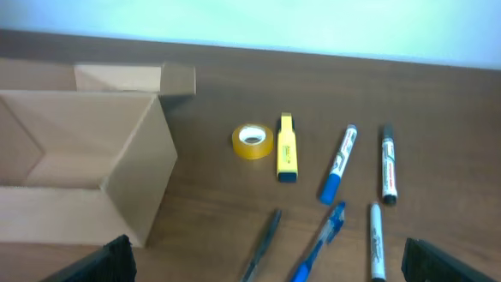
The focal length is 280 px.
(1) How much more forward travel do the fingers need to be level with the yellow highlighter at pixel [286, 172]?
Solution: Approximately 9.1 inches
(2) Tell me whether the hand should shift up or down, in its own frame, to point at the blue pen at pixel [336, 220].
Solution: Down
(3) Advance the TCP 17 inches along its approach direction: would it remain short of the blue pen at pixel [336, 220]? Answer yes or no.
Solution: No
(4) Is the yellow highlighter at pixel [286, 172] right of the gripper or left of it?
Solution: Right
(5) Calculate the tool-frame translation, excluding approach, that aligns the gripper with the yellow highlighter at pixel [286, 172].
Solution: Right 0.7 inches, down 3.8 inches
